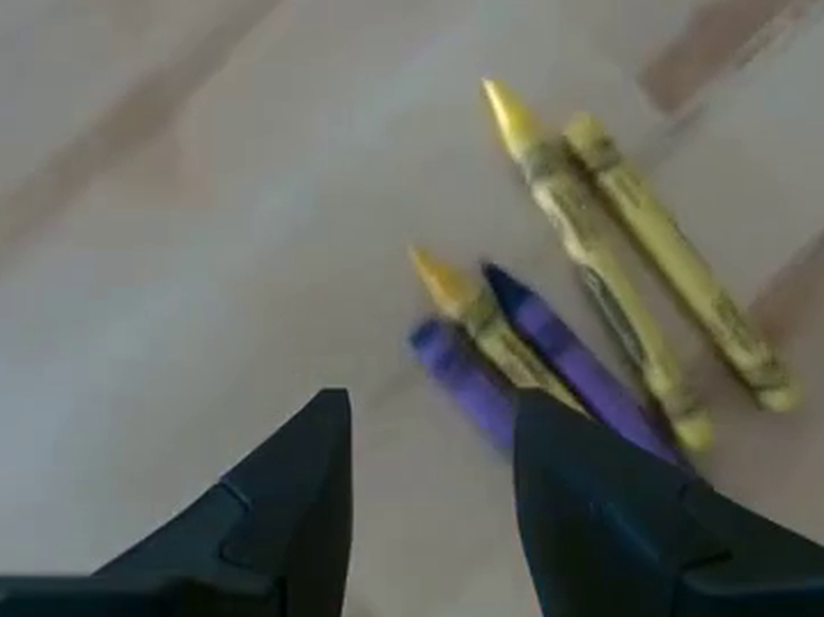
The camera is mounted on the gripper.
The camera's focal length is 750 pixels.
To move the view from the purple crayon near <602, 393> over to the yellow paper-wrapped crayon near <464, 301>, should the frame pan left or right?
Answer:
left
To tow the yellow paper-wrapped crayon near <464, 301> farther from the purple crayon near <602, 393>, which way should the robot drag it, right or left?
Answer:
left
